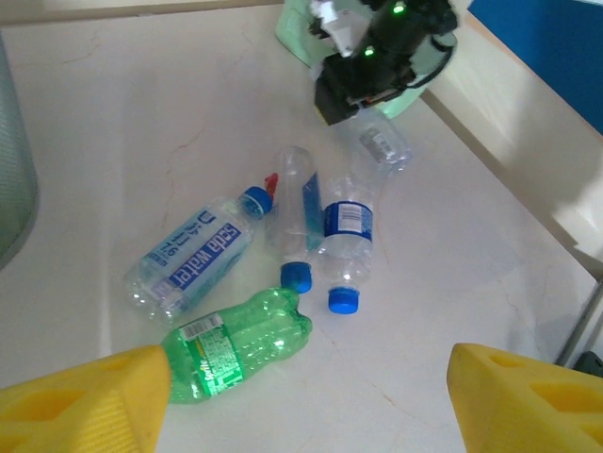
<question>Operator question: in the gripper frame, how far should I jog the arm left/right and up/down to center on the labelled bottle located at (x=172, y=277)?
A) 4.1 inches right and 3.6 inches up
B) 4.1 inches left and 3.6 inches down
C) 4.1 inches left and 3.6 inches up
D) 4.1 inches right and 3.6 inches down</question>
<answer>B</answer>
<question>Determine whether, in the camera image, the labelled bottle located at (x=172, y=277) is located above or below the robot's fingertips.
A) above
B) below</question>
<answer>A</answer>
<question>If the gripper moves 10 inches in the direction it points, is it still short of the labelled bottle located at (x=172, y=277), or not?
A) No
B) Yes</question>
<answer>A</answer>
